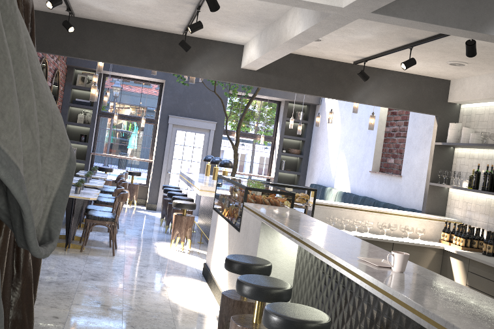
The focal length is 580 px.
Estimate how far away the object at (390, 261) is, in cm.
304.8
